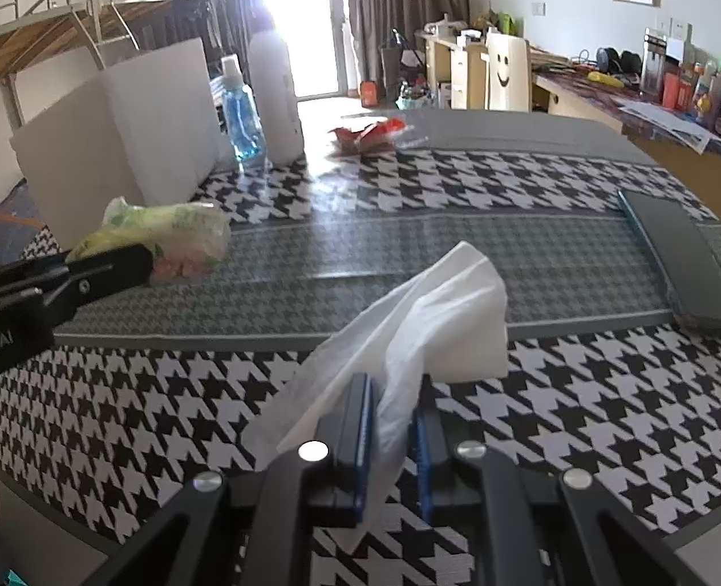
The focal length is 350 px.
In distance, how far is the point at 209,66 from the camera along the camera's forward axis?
9.206 feet

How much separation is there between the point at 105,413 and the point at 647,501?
27.7 cm

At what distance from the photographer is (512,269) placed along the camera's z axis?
0.648ft

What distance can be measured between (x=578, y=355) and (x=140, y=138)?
342 mm

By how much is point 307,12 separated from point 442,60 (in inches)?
73.20

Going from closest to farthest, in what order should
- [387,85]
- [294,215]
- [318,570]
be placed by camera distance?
1. [318,570]
2. [294,215]
3. [387,85]

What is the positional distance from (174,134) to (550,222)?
0.340 metres

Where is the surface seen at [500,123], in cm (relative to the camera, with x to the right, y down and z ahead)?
(17.9, -22.3, 39.3)

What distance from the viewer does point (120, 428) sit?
5.79 inches

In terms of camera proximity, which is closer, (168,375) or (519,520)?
(519,520)

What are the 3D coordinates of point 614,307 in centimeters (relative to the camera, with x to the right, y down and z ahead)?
(14.8, 0.9, 16.6)

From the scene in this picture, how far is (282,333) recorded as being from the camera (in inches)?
7.26

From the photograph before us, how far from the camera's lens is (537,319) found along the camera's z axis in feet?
0.555

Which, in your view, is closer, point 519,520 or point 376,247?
point 519,520

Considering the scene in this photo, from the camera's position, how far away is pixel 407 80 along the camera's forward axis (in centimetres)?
266.4

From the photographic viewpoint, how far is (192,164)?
317mm

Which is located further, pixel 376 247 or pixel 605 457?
pixel 376 247

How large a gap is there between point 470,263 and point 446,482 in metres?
0.088

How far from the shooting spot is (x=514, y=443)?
0.125 m

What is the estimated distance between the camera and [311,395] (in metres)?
0.127

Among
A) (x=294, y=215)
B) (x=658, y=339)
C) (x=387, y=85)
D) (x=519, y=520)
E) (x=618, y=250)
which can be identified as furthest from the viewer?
(x=387, y=85)

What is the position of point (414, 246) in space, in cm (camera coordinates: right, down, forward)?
(3.5, -3.0, 22.3)

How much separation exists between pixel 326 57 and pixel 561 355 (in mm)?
3950
